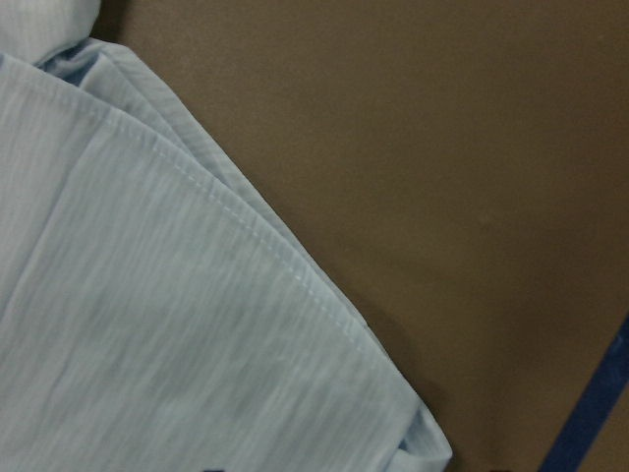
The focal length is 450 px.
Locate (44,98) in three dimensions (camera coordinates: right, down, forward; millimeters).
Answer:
(-114, -57, 190)

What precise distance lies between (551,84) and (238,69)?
0.383 ft

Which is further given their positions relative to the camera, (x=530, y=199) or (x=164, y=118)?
(x=164, y=118)

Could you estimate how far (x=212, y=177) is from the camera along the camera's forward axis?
174 mm

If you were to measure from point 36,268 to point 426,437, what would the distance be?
0.527ft

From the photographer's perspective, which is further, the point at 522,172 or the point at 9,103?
the point at 9,103

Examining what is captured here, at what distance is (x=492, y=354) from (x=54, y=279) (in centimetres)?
16.7

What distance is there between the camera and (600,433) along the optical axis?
148 mm

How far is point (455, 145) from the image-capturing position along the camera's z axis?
6.47 inches

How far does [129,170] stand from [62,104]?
0.044 m

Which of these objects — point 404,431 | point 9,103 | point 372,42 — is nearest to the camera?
point 404,431

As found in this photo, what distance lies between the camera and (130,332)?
0.564 feet

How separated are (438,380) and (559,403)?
39mm

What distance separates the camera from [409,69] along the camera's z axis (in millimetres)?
170

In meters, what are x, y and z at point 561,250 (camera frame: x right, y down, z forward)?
(0.084, 0.005, 0.155)

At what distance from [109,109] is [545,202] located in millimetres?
171

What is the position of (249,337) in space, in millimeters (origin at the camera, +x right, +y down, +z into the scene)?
(-24, 37, 164)

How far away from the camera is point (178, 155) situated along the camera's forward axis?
0.176 meters

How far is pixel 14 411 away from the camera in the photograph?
0.578 feet

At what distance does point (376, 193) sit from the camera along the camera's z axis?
0.548 ft

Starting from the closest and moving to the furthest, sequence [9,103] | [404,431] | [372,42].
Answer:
[404,431], [372,42], [9,103]

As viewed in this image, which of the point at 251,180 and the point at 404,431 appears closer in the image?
the point at 404,431

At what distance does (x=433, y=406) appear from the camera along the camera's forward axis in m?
0.157
